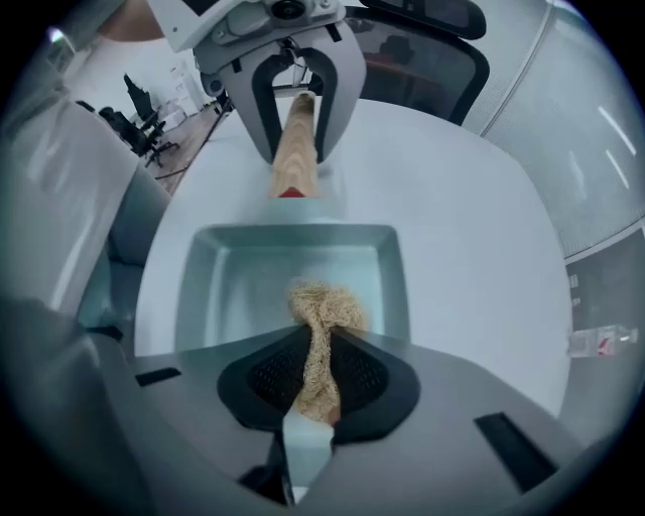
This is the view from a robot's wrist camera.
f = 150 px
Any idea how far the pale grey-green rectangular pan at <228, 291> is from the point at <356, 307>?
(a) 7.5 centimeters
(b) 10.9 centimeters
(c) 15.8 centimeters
b
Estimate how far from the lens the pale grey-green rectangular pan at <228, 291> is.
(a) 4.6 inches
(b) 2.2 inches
a
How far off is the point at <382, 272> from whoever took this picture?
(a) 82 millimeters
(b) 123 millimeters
b
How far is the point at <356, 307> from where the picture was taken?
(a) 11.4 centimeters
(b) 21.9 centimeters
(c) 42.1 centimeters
a
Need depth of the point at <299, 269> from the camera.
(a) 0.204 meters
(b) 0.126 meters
b
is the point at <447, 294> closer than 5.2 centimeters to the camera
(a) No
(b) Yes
a
